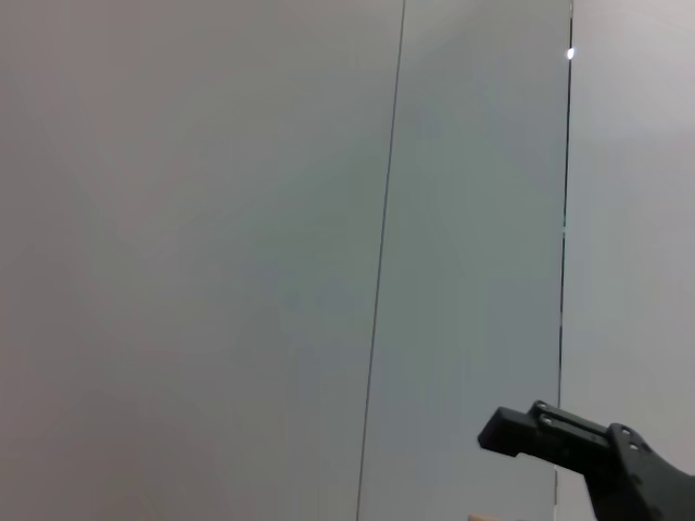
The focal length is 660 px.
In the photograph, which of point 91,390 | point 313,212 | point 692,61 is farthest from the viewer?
point 692,61

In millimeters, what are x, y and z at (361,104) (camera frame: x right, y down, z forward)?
(19, -142, 594)

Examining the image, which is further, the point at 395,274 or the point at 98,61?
the point at 395,274

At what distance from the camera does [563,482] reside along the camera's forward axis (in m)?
0.881

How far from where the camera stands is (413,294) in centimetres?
65.0

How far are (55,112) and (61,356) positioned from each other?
141mm

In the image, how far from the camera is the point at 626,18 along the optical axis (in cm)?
87.7

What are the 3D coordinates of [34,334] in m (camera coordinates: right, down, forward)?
(-0.170, 0.040, 0.372)

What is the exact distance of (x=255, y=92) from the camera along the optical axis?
50.1 cm

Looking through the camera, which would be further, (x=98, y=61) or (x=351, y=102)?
(x=351, y=102)

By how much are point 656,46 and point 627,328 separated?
1.193 feet

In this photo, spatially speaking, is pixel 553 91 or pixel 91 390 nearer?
pixel 91 390

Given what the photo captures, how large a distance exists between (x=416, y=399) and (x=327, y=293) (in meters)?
0.168

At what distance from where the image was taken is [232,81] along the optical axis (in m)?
0.485

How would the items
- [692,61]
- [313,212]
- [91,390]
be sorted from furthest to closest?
1. [692,61]
2. [313,212]
3. [91,390]

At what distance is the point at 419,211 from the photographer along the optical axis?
2.163ft

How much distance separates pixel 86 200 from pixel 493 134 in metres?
0.503

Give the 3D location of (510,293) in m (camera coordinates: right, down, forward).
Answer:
(0.204, 0.036, 0.793)

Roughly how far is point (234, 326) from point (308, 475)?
14.6cm

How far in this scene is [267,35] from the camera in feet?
1.683

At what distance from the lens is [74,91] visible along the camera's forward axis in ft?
1.295

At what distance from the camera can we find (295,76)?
0.534m

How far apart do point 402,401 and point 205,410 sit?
0.767 ft
